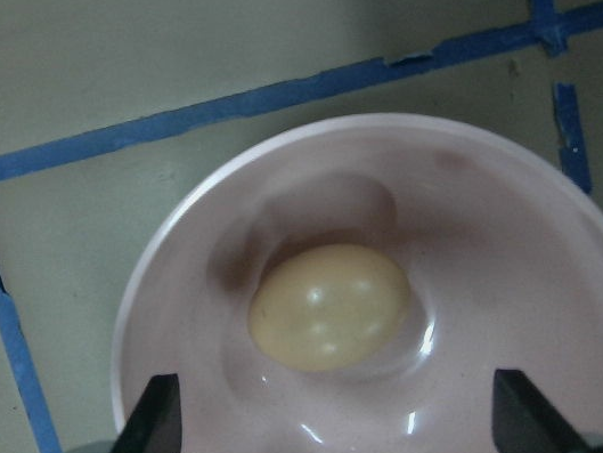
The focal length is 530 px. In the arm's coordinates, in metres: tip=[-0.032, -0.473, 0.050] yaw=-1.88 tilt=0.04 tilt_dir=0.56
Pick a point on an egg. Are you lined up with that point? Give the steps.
Egg: at (332, 304)
Going straight down, the gripper lands at: (330, 363)
Offset right in the picture ≈ 0.001 m
Offset up in the picture ≈ 0.020 m
Picture right, in the arm's axes = (cos(yaw), sin(yaw)) = (cos(-1.88), sin(-1.88)) = (-0.304, -0.953)
Picture up, in the arm's axes = (-sin(yaw), cos(yaw)) = (0.953, -0.304)
Move = offset right × picture right + offset up × picture up = 0.001 × (-0.304, -0.953) + 0.020 × (0.953, -0.304) = (0.019, -0.007) m
Target = tip + move = (-0.032, -0.473) + (0.019, -0.007) = (-0.013, -0.480) m
Distance to move = √(0.019² + (-0.007)²) = 0.02025 m
Lined up (within 0.02 m)? 0.02025 ≥ 0.02, so no
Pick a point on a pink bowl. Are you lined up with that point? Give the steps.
Pink bowl: at (524, 278)
Going straight down, the gripper lands at: (330, 363)
Offset right in the picture ≈ 0.066 m
Offset up in the picture ≈ 0.027 m
Picture right, in the arm's axes = (cos(yaw), sin(yaw)) = (cos(-1.88), sin(-1.88)) = (-0.304, -0.953)
Picture up, in the arm's axes = (-sin(yaw), cos(yaw)) = (0.953, -0.304)
Move = offset right × picture right + offset up × picture up = 0.066 × (-0.304, -0.953) + 0.027 × (0.953, -0.304) = (0.006, -0.071) m
Target = tip + move = (-0.032, -0.473) + (0.006, -0.071) = (-0.026, -0.544) m
Distance to move = √(0.006² + (-0.071)²) = 0.071 m
Lined up (within 0.02 m)? 0.071 ≥ 0.02, so no
